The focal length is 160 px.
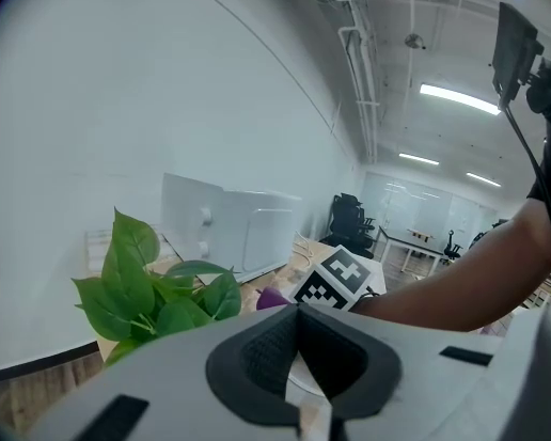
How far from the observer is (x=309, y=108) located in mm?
1686

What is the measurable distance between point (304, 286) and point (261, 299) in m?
0.13

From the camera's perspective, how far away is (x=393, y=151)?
162.27 inches

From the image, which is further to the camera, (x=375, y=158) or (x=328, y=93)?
(x=375, y=158)

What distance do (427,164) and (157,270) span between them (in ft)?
19.88

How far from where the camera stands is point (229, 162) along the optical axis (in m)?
1.10

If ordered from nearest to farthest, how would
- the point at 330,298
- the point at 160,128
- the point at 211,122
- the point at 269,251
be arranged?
1. the point at 330,298
2. the point at 269,251
3. the point at 160,128
4. the point at 211,122

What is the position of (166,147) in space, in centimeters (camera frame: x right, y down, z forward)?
(-57.2, -37.6, 73.0)

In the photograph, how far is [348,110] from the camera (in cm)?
271.1

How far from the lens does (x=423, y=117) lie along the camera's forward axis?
259.4 centimetres

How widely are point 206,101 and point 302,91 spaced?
1204mm

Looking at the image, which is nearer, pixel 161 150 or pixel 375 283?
pixel 375 283

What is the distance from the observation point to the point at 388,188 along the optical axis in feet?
14.21

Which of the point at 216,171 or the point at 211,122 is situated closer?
the point at 211,122

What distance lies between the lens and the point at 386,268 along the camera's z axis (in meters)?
2.54

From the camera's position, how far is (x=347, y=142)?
3.19 metres

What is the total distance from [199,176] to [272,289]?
89.9cm

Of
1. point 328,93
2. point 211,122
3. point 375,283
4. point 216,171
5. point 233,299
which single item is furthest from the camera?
point 328,93

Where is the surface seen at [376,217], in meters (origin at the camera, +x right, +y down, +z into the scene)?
(3.249, -0.127, 4.615)

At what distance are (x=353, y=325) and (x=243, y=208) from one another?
0.31m

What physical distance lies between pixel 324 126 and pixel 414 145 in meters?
3.79

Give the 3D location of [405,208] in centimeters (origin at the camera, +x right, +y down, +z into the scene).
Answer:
(396.2, -40.1, 404.0)

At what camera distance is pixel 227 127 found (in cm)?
99.8
